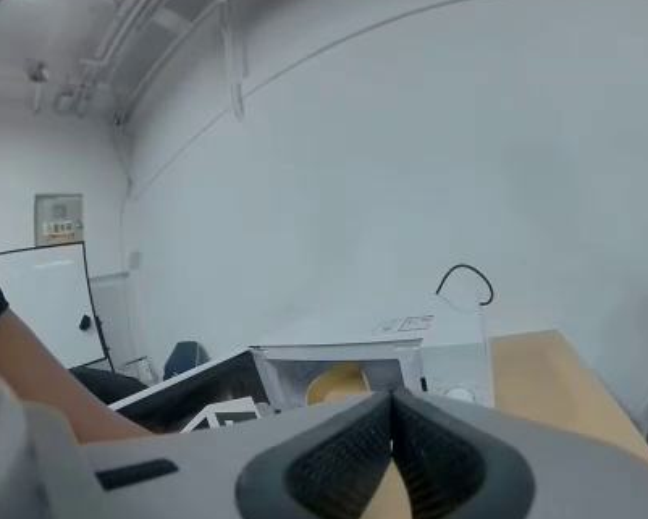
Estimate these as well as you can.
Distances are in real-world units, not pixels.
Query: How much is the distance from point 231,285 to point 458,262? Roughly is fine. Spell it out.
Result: one thousand one hundred thirty-three millimetres
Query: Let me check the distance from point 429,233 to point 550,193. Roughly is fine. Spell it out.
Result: four hundred forty-three millimetres
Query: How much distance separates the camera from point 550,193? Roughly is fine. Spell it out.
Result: five hundred fifty-one millimetres
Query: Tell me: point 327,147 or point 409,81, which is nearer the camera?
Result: point 409,81
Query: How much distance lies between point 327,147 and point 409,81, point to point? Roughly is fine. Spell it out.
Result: four hundred sixteen millimetres
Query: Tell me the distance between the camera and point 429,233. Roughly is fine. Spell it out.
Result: seven hundred eighty-six millimetres
